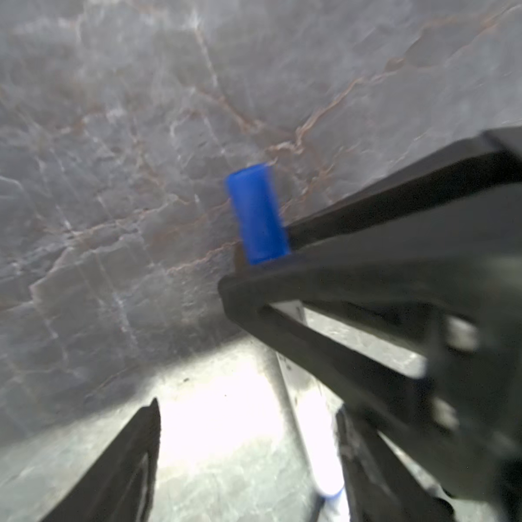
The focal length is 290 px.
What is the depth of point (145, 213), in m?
0.10
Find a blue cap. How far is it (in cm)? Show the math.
Pixel: (252, 196)
Endpoints: (237, 219), (277, 208)
Span in pixels = √((277 − 237)² + (219 − 208)²) = 41 px
True span ≈ 1.4 cm
Distance from the camera = focal length × true span ÷ span in pixels = 290 × 1.4 ÷ 41 = 9.9 cm
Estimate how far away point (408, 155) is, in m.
0.14
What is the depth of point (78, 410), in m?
0.10
